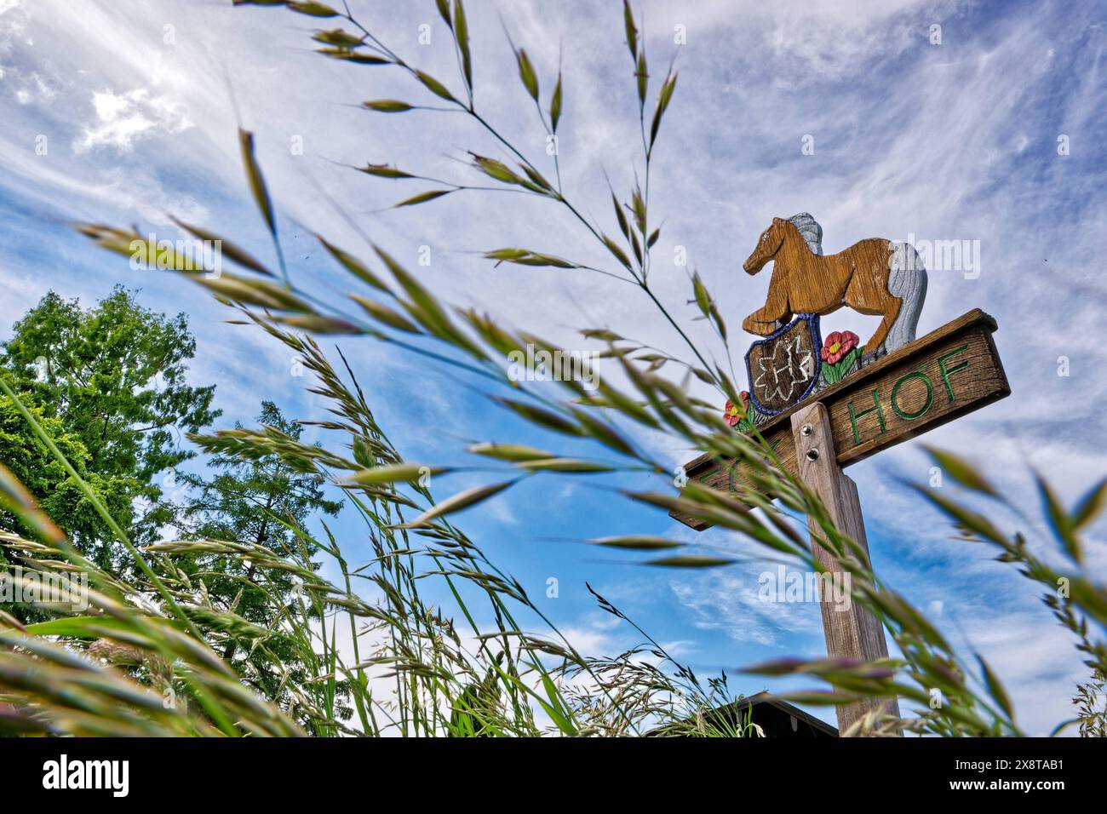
(1) what is distance of the wooden directional sign to the camera
Report lengths in metres. Use a full sentence.
Solution: Seen from the camera, the wooden directional sign lies at a depth of 2.06m.
(2) distance from camera to the carved wooden horse? Report lengths in metres. Use a full sentence.
Solution: In camera coordinates, the carved wooden horse has a depth of 2.29m.
(3) How distant is the carved shield @ [785, 365] from the wooden signpost @ [851, 390]? Report lengths in metres. Tell me briefly.
Solution: Straight-line distance, the wooden signpost @ [851, 390] to the carved shield @ [785, 365]: 0.31m.
(4) How far off is the carved wooden horse @ [840, 283] from the wooden directional sign @ [885, 398]? Report lengths in metres. Use a full sentence.
Solution: In the real scene, the wooden directional sign @ [885, 398] and the carved wooden horse @ [840, 283] are separated by 0.40m, point to point.
